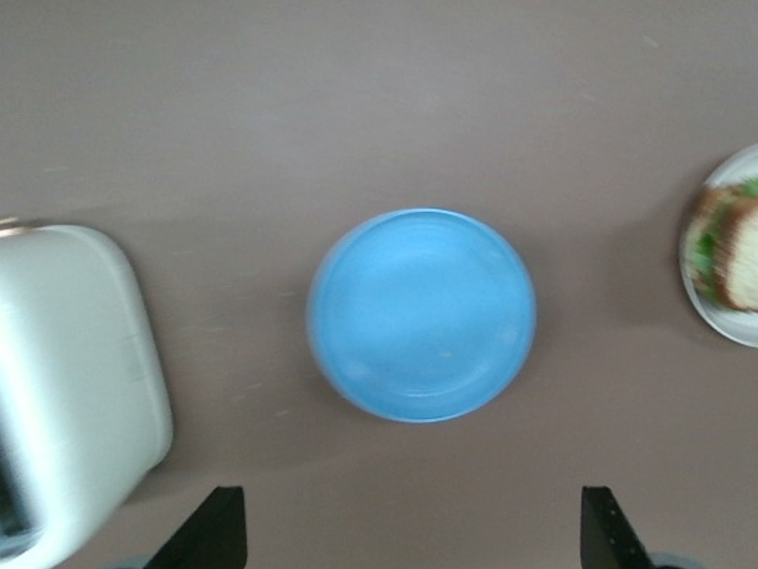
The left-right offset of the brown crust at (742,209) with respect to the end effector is 25.1 centimetres to the right.
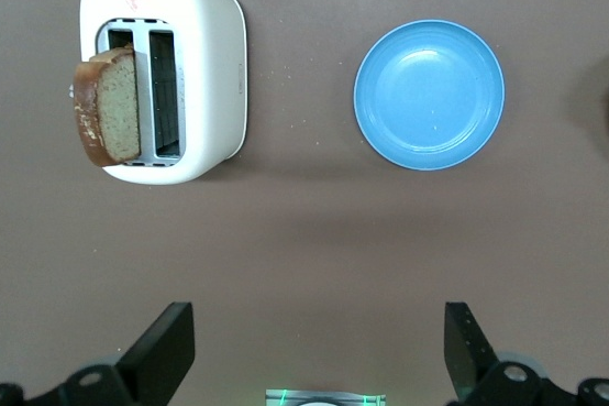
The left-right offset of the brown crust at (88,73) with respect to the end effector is 21.5 centimetres to the left.
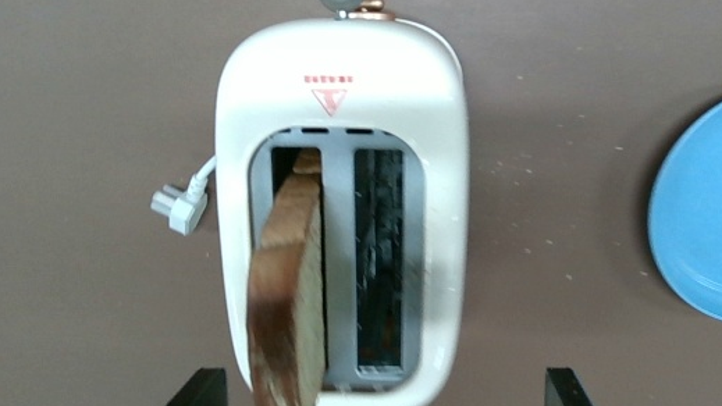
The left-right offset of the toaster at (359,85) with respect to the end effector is 1.9 centimetres to the left.
